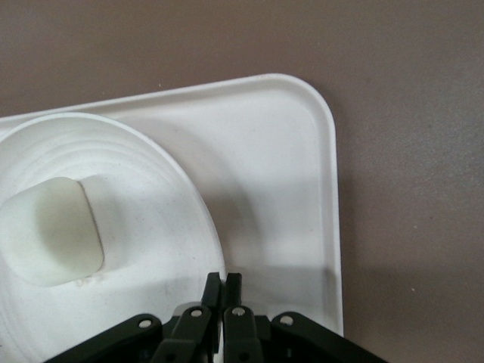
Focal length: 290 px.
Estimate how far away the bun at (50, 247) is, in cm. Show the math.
Real size ≈ 5.9 cm
Endpoints: (32, 187), (62, 284)
Size in pixels = √((62 - 32)² + (284 - 187)²) = 102 px
Depth = focal length · real size / size in pixels = 290 · 5.9 / 102 = 16.8 cm
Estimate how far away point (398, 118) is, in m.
0.15
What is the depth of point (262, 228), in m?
0.17
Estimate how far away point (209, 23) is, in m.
0.18
